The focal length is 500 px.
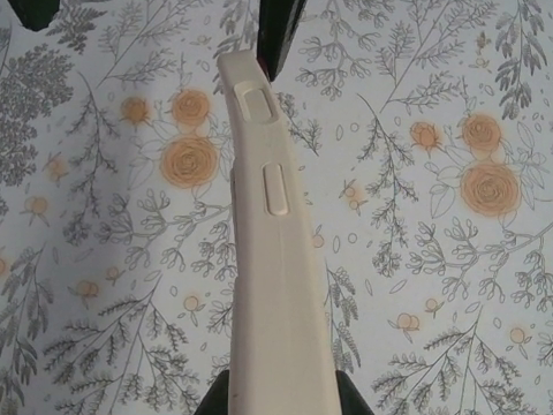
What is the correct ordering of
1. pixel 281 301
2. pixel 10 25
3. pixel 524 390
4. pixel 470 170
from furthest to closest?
pixel 10 25 > pixel 470 170 > pixel 524 390 > pixel 281 301

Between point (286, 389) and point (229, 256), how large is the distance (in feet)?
0.831

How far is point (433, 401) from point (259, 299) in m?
0.255

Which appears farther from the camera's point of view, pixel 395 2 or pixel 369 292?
pixel 395 2

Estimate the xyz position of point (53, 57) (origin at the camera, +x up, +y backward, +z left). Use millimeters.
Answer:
(110, -367, 164)

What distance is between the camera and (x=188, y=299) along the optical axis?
1.029 feet

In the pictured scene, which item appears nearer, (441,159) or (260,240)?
(260,240)

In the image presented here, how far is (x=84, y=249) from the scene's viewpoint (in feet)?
1.063

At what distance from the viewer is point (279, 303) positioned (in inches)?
3.15

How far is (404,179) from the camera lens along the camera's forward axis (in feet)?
1.103

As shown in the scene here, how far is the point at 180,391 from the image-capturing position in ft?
0.976

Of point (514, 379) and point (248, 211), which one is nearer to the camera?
point (248, 211)

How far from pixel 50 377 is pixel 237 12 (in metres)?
0.283

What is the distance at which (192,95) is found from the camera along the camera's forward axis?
14.03 inches

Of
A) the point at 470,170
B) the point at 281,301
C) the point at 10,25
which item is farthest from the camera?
the point at 10,25

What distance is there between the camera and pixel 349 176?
0.337 metres

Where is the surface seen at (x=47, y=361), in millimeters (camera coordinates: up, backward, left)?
(-95, -303, 141)

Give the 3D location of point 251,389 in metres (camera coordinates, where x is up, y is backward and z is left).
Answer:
(-0.026, -0.071, 0.004)

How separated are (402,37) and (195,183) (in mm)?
186

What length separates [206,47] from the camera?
36.8 cm

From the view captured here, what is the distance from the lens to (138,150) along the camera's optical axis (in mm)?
344

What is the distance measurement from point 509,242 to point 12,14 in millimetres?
395

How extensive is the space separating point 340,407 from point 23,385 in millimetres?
292
